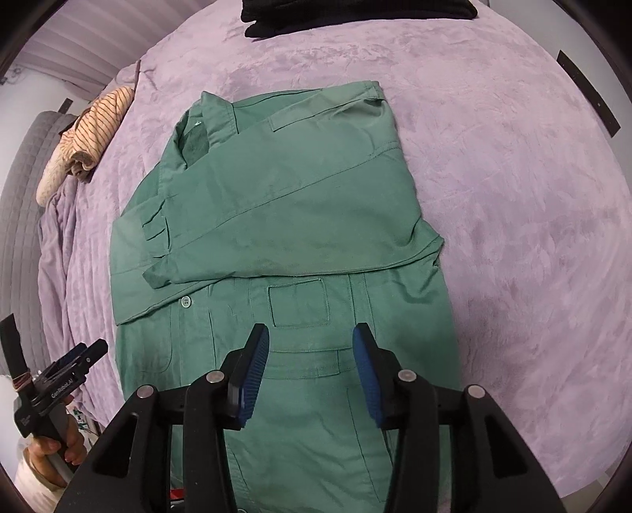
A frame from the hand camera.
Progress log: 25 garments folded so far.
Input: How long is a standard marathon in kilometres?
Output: About 42.2 kilometres
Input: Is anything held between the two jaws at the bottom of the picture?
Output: No, the jaws are open with nothing gripped between them.
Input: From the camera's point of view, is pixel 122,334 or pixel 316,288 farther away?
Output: Pixel 122,334
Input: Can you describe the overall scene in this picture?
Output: A green garment with pockets lies partly folded on a bed with a pale purple cover, seen from above. Folded black fabric sits at the top edge, and a rolled striped cloth is at the upper left. A black two-jawed gripper reaches in from the bottom, and a hand holding a black device shows at the lower left.
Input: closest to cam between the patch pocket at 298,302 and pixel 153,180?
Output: The patch pocket at 298,302
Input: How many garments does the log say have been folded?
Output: The log says 25 garments have been folded.
